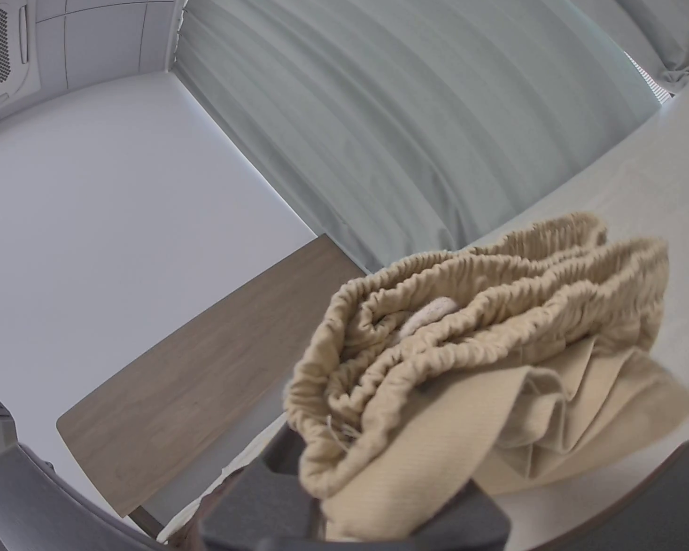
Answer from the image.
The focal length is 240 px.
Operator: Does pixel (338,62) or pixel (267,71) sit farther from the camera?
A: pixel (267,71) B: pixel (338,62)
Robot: A
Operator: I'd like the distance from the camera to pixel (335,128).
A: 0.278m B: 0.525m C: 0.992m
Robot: C
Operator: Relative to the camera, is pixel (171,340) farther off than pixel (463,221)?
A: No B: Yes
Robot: A
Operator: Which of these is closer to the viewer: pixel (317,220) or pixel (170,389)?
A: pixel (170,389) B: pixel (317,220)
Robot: A
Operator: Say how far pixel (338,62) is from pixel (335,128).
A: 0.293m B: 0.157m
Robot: A
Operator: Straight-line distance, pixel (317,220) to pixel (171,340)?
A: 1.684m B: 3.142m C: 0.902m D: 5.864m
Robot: C
